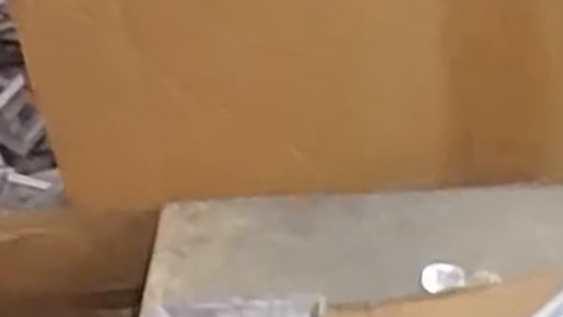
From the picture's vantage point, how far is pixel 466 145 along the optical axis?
848 mm

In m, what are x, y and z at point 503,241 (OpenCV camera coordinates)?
(0.125, 0.047, 0.674)

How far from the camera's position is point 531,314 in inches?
23.81

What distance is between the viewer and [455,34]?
0.79 meters

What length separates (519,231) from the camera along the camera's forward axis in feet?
2.22

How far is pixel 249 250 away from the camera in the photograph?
0.69 meters

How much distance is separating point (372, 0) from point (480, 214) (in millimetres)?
177

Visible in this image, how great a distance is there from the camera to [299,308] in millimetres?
640

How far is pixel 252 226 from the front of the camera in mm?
699

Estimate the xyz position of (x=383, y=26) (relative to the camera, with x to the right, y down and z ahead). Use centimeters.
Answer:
(6.8, -8.8, 80.1)

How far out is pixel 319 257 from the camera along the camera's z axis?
685mm

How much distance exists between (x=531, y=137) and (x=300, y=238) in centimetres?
22.1

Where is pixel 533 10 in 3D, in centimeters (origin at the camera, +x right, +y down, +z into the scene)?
(16.5, -9.7, 78.1)

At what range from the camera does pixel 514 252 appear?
0.67 m

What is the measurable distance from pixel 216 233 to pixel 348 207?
7.8 cm

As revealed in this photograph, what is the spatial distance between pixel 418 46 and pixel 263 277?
211 mm

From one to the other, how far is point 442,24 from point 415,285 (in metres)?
0.21
